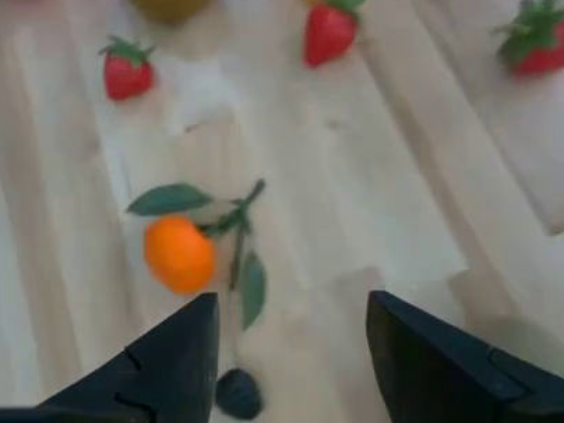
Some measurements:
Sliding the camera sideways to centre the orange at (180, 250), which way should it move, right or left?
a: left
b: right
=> a
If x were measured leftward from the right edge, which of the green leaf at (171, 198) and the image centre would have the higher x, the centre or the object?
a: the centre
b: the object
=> b
